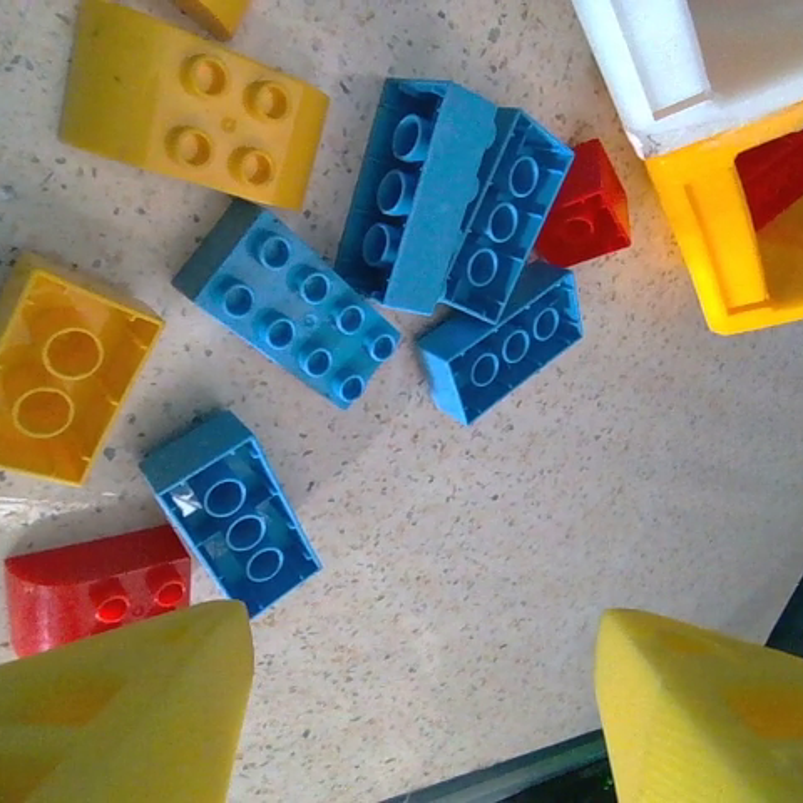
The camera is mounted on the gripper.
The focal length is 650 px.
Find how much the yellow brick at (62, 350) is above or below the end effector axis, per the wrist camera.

Up by 14 mm.

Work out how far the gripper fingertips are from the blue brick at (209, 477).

114 mm.

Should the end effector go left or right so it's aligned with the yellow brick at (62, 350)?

Left.

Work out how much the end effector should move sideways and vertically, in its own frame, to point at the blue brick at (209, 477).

Left by 62 mm, down by 33 mm.

